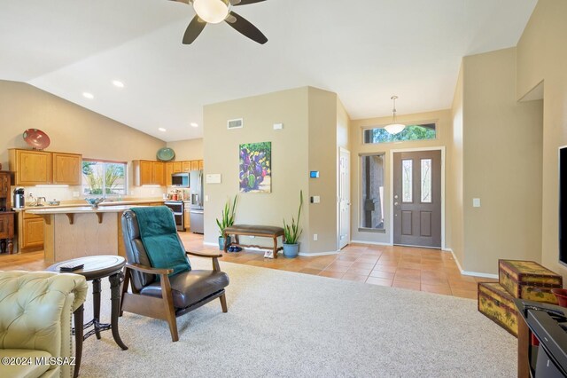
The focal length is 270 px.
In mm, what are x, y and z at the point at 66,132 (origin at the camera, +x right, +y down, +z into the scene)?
(-5394, -1401, 6605)

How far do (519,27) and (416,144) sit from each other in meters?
2.72

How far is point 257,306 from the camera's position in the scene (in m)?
2.92

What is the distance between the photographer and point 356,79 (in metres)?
4.61

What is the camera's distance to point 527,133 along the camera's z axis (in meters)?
3.52

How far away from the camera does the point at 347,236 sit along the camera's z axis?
612 cm

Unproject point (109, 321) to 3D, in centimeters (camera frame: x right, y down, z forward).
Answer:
(-175, 133, 267)

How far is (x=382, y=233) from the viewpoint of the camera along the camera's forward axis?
243 inches

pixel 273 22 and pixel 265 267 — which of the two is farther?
pixel 265 267

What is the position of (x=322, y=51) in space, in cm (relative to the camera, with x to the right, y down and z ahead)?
(59, -204, 396)

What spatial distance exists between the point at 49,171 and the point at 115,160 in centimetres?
183

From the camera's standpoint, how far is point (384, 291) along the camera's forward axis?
10.9 ft

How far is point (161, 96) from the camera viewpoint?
5.88 m

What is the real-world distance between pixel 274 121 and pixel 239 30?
258cm

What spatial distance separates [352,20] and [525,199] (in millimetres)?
3274

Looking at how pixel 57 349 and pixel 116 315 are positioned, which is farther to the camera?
pixel 116 315

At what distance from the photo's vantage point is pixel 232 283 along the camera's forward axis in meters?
3.62

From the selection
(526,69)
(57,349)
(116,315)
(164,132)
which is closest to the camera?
(57,349)

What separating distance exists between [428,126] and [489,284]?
3.99 m

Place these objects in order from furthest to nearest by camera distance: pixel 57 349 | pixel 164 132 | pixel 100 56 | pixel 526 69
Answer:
pixel 164 132
pixel 100 56
pixel 526 69
pixel 57 349

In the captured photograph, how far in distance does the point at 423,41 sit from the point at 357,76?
1.15 m

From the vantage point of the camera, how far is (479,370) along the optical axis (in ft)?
6.16
